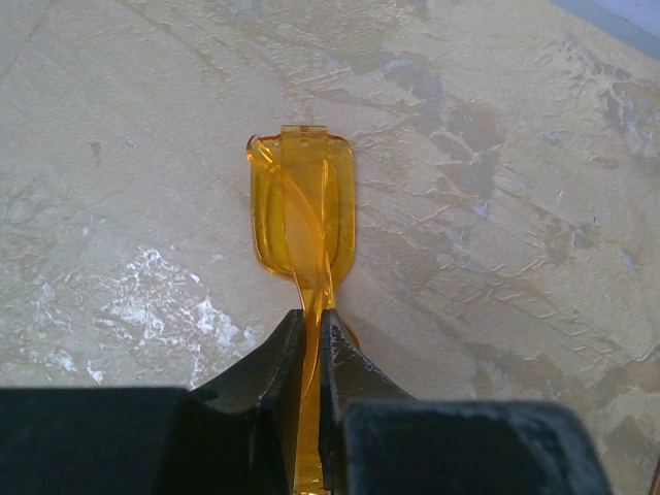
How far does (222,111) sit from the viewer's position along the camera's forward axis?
0.604 ft

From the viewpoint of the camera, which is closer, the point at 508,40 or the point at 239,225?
the point at 239,225

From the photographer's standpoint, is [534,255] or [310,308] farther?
[534,255]

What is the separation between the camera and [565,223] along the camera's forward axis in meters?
0.191

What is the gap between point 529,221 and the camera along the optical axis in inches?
7.46

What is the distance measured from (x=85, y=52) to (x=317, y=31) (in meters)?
0.108

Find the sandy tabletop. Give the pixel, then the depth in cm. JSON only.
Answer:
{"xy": [516, 155], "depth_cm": 19.4}

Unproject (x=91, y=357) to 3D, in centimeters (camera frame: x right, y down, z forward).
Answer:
(-10.0, 4.3, 16.2)

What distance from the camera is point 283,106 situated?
18.7 centimetres

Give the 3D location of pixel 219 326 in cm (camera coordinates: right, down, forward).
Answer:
(-4.9, 3.2, 16.9)

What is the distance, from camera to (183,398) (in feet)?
0.113

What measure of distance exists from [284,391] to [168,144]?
0.468ft

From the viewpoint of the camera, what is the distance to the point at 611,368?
0.595 feet

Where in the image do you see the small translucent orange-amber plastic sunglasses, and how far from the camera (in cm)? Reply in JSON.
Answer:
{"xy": [301, 206], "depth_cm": 17.2}

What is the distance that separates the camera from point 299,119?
0.187m

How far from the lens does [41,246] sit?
167mm

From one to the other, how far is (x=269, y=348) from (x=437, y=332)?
97mm

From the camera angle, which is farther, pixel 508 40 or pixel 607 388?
pixel 508 40

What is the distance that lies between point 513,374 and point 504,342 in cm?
1.4
